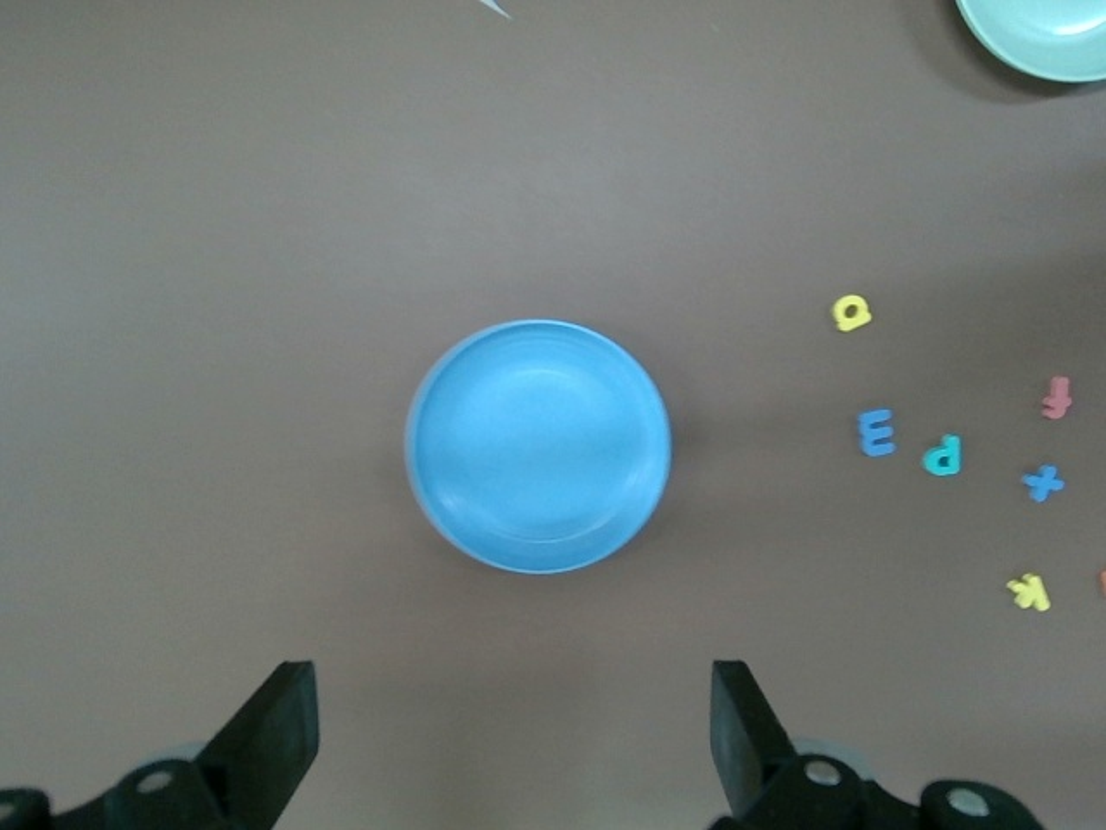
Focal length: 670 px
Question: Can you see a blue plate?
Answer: Yes.

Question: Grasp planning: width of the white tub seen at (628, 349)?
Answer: No white tub in this image.

